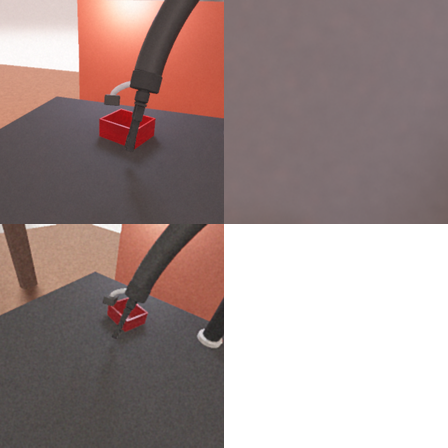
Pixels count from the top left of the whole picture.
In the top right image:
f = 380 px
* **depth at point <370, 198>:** 14.1cm
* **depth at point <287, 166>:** 15.2cm
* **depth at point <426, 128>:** 13.6cm
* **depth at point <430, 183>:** 13.5cm
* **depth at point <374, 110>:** 14.2cm
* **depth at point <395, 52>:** 14.1cm
